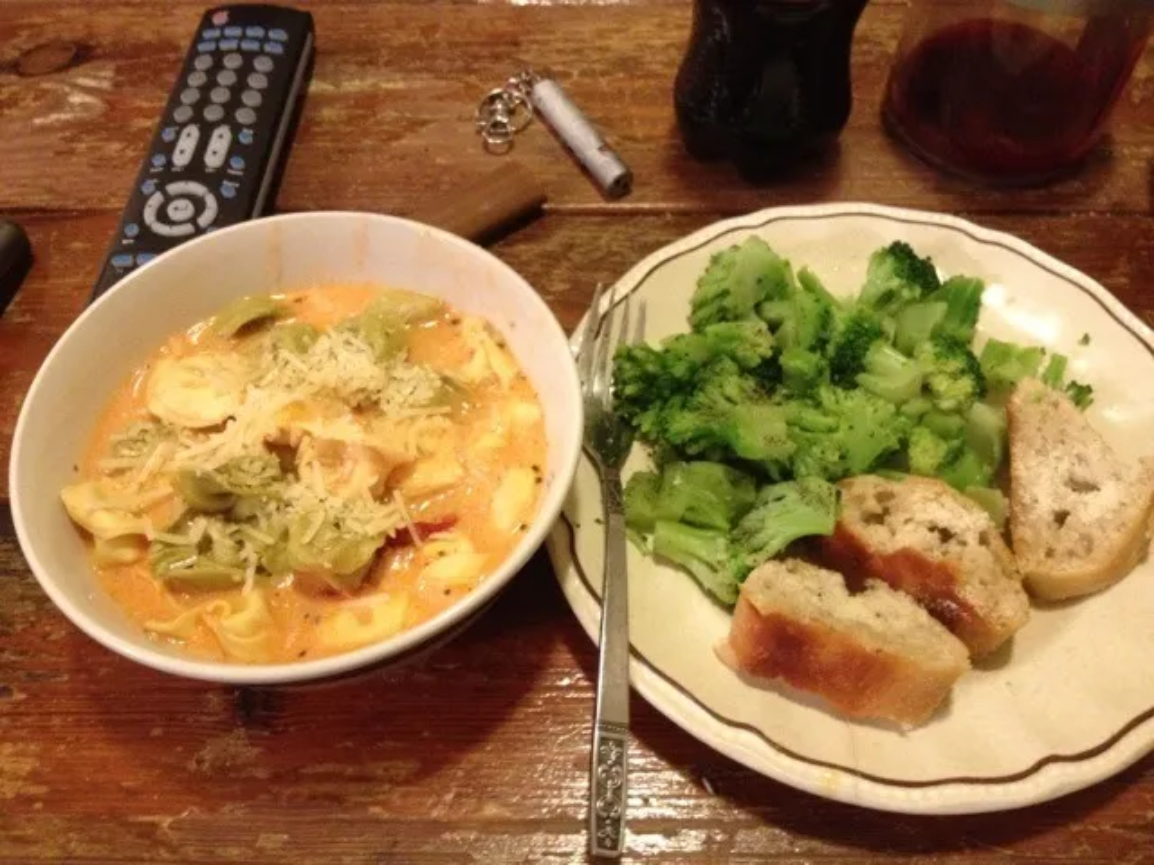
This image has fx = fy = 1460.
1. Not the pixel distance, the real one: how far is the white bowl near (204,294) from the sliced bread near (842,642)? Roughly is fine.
23 centimetres
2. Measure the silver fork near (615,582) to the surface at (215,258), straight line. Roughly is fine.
17 centimetres
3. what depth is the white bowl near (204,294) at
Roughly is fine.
48 centimetres
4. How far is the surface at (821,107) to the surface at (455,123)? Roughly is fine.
16 centimetres
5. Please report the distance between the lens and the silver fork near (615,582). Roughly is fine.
44 centimetres
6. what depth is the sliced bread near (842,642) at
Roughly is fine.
43 centimetres
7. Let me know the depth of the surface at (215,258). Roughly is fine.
47 centimetres
